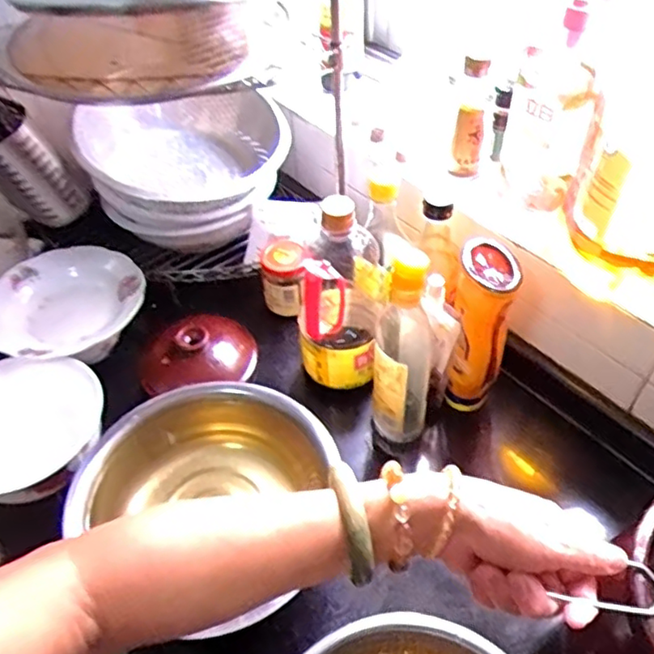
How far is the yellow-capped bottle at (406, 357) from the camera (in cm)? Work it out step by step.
Endpoints: (408, 246), (398, 444)
Real span ≈ 20.8 cm
Apparent span = √((408 − 398)² + (444 − 246)²) = 198 px
Focal length ≈ 630 px
Depth = focal length × real span / apparent span = 630 × 20.8 / 198 = 66.2 cm
